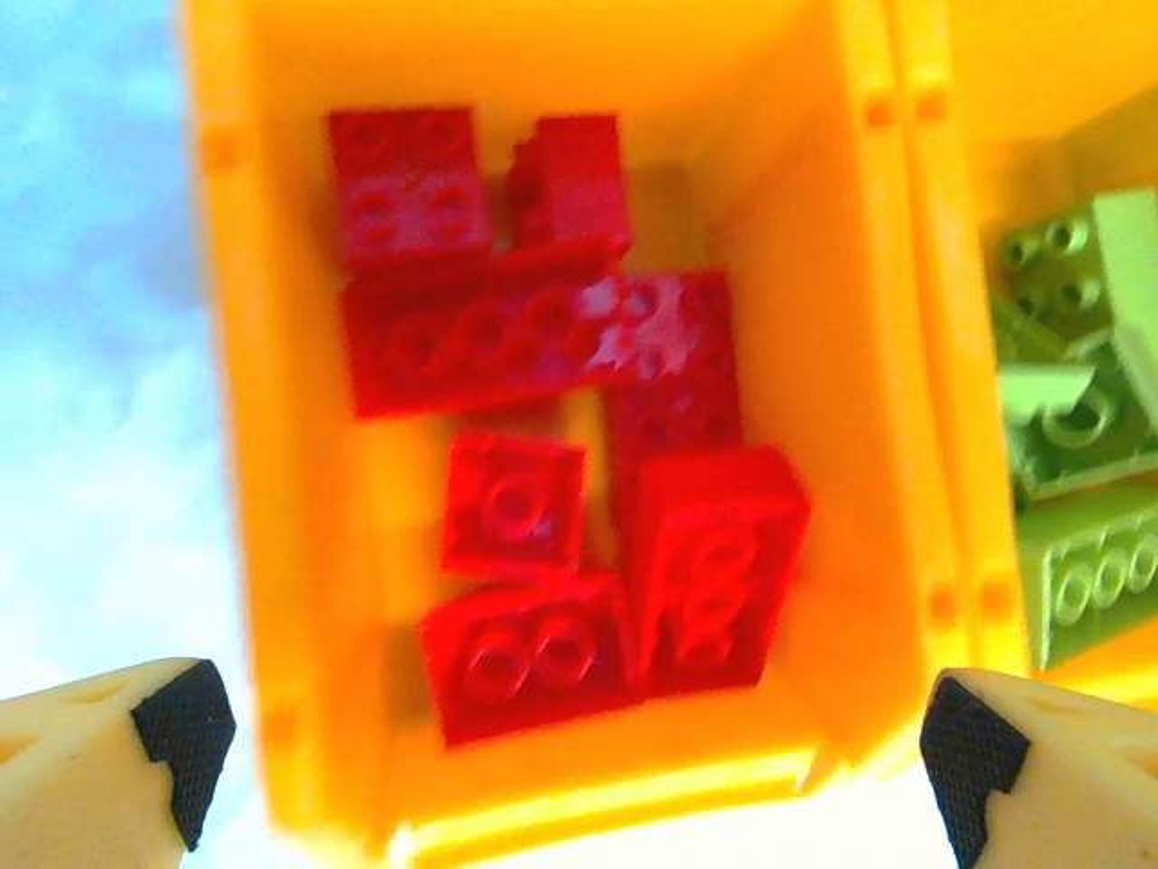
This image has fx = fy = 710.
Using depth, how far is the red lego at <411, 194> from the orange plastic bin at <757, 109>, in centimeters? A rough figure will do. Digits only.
8
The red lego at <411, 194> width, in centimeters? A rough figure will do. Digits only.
3
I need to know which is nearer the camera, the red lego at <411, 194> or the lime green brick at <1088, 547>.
red lego
